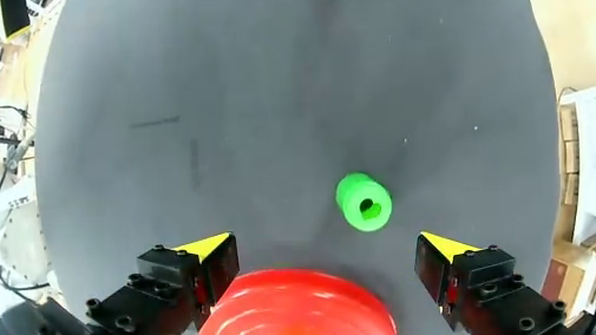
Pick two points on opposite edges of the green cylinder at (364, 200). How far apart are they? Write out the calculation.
Real size ~ 2.4 cm
Endpoints: (346, 219), (381, 184)
Size in the image = sqrt((381 - 346)**2 + (219 - 184)**2) = 49 px
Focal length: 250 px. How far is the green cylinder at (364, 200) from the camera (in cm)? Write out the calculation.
Distance from the camera = focal length * real size / size in the image = 250 * 2.4 / 49 = 12.2 cm
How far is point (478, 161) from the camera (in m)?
0.168
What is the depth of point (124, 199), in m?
0.162
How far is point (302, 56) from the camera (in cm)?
16.7
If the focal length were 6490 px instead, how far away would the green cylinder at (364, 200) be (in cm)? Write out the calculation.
Distance from the camera = focal length * real size / size in the image = 6490 * 2.4 / 49 = 317.9 cm
